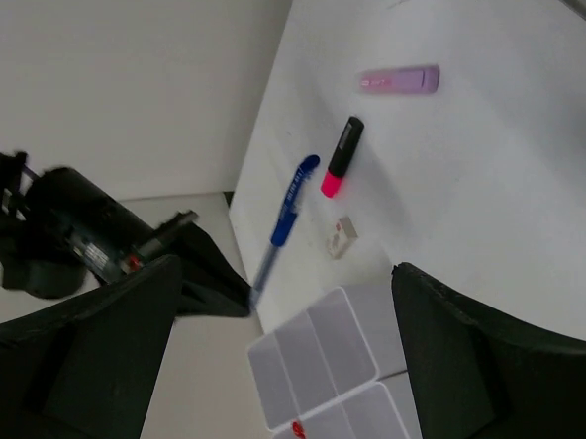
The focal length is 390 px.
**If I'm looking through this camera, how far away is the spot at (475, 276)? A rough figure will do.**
32 centimeters.

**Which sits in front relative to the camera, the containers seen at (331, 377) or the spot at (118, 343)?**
The spot at (118, 343).

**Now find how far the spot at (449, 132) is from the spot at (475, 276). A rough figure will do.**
12 centimeters.

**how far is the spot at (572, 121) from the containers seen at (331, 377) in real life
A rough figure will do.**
29 centimeters.

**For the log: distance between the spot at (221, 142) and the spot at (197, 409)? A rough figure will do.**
53 centimeters.

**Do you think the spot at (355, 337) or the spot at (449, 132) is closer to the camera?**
The spot at (449, 132).

